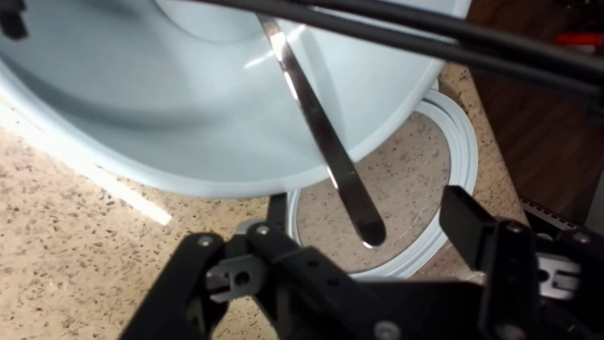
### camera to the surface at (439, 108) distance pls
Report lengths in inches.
around 10.5 in

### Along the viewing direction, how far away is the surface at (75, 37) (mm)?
around 137 mm

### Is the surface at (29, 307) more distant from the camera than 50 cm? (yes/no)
no

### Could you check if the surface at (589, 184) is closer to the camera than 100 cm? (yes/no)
no

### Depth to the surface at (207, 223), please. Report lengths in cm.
around 23.3 cm

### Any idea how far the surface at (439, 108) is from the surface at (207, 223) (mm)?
around 191 mm

